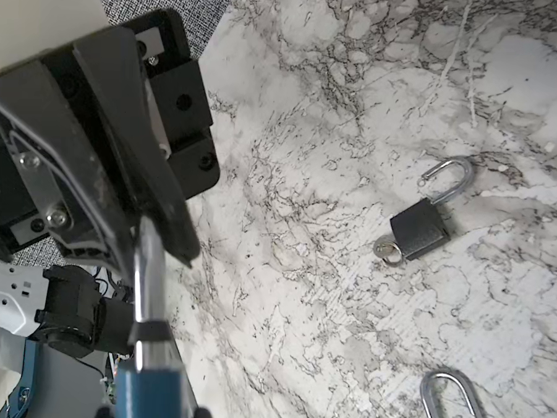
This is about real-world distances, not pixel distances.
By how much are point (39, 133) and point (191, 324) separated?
0.395m

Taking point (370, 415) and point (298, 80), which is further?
point (298, 80)

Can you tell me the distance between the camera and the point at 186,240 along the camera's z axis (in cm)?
8.7

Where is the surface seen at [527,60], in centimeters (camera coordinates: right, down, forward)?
(14.9, -8.9, 31.4)

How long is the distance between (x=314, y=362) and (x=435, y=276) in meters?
0.108

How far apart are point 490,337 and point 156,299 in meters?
0.249

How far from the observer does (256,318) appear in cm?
40.0

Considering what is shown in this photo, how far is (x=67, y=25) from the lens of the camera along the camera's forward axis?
12.9cm

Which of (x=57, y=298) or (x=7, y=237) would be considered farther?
(x=57, y=298)

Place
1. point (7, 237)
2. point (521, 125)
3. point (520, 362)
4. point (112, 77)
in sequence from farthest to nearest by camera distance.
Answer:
point (521, 125), point (520, 362), point (7, 237), point (112, 77)

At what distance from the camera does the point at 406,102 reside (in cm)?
36.5

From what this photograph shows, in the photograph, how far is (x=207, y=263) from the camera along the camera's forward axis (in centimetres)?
47.8

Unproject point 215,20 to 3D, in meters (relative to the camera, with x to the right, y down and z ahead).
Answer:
(-0.112, -0.309, 0.714)

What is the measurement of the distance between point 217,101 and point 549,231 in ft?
1.318

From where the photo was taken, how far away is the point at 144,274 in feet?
0.259

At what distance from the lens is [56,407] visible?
2.087ft

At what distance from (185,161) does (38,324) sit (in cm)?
34.5

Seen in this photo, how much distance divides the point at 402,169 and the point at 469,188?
0.163 ft

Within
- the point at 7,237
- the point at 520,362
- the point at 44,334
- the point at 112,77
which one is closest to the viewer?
the point at 112,77

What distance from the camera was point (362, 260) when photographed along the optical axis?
0.347 metres

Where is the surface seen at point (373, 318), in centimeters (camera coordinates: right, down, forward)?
(6.2, 7.2, 32.6)

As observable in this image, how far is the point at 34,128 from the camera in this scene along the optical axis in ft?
0.318

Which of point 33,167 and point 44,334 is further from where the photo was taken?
point 44,334
